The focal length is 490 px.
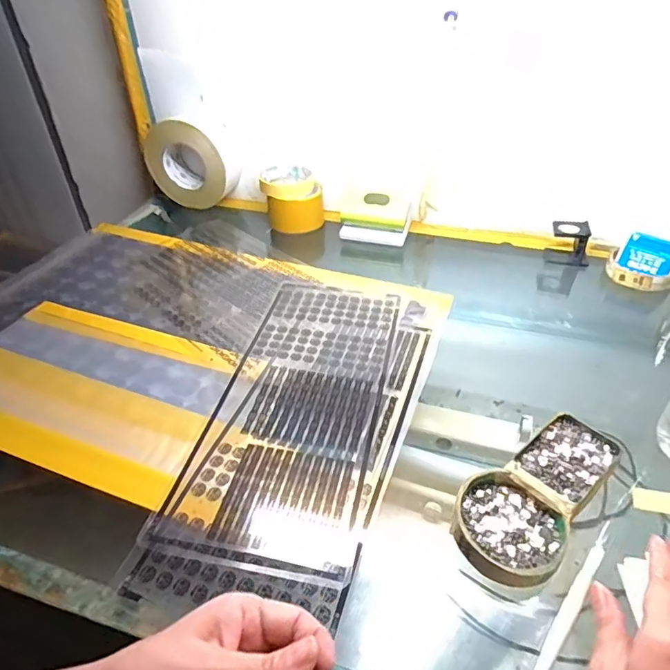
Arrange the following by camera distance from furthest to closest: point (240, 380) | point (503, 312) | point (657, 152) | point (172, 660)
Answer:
point (503, 312)
point (657, 152)
point (240, 380)
point (172, 660)

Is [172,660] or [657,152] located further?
[657,152]

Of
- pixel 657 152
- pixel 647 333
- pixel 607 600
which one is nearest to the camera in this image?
pixel 607 600

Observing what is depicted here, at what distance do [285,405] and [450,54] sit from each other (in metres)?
0.592

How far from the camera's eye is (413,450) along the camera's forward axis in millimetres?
607

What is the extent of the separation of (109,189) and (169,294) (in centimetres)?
61.0

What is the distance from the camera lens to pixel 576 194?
72.8 centimetres

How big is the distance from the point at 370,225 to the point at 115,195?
687 mm

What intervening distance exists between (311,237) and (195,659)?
0.733 meters

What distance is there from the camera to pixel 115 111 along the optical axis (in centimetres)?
102.8

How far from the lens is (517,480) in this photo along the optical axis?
0.392 meters

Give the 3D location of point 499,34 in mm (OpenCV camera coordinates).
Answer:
(238, -434, 706)

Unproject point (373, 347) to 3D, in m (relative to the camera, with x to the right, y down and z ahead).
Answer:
(0.043, 0.013, 0.544)

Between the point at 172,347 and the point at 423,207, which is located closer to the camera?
the point at 172,347

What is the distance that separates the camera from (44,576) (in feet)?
1.187

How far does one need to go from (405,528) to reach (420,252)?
1.452ft

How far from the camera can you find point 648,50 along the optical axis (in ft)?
2.195

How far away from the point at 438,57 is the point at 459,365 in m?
0.475

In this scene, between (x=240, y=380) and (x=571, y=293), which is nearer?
(x=240, y=380)

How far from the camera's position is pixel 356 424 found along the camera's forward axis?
1.505ft

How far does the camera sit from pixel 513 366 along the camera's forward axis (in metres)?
0.795

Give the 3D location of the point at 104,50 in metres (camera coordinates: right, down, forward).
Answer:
(-0.451, -0.556, 0.954)

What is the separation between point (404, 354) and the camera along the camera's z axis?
0.535 metres
